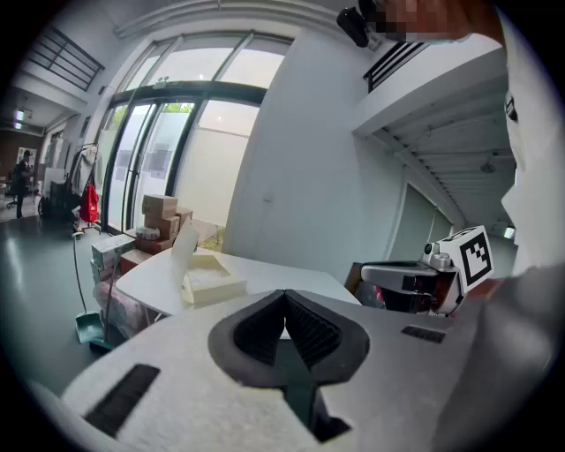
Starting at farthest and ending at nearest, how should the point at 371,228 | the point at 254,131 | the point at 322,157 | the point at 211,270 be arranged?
the point at 371,228 > the point at 322,157 > the point at 254,131 > the point at 211,270

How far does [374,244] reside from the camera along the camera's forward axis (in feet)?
5.54

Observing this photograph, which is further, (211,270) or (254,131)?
(254,131)

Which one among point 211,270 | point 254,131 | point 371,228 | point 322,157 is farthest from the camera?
point 371,228

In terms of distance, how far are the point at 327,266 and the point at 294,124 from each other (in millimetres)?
1746

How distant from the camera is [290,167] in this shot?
1.36 meters

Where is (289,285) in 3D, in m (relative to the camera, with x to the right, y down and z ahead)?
(0.035, 0.337, 0.703)

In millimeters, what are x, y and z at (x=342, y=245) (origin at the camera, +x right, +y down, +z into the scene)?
(762, 263, 1598)

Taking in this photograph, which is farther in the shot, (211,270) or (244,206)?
(244,206)

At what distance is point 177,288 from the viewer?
0.41 meters

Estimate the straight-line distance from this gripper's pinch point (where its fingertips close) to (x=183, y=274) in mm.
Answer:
467

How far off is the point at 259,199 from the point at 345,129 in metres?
1.42

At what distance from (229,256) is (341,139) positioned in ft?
5.77

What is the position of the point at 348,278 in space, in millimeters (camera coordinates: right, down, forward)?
(919, 753, 1694)

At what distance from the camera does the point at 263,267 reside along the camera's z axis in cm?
86.8

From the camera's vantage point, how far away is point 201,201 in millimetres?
1592

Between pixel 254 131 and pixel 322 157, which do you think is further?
pixel 322 157

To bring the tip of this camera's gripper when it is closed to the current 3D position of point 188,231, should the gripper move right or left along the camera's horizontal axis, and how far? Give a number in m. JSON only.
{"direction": "left", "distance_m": 0.395}

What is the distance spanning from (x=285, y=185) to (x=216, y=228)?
106.6 cm

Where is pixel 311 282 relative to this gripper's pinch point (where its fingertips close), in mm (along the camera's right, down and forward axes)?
(170, 311, 679)

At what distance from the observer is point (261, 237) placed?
1420mm

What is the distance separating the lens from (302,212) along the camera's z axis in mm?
1452

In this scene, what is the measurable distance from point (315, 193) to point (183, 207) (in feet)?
5.66

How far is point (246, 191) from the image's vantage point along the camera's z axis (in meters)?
1.33

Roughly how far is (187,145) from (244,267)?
1.83m

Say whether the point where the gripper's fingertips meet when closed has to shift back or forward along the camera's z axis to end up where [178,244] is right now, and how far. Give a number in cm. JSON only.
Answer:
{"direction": "forward", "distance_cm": 39.5}

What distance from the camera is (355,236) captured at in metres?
1.61
